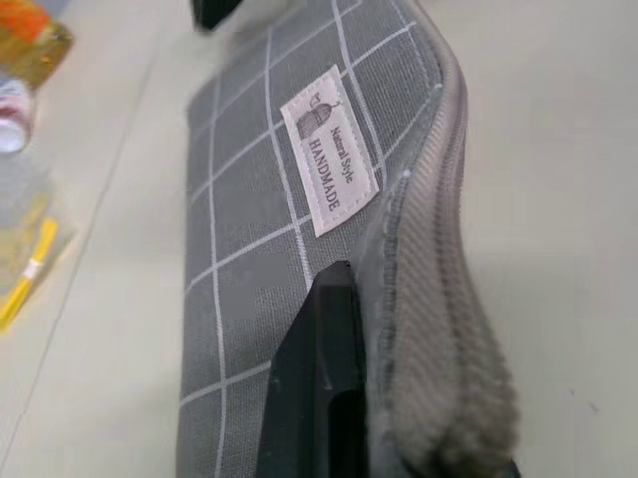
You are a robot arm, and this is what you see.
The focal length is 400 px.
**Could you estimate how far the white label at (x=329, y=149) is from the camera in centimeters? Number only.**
13.1

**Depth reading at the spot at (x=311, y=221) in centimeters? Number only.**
12.4

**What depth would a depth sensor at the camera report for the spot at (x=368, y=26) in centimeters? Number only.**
14.2

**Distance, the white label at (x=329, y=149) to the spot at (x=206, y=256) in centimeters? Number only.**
6.5

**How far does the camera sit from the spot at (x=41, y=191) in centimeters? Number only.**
34.1

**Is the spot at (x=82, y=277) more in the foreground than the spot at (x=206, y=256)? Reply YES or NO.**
NO

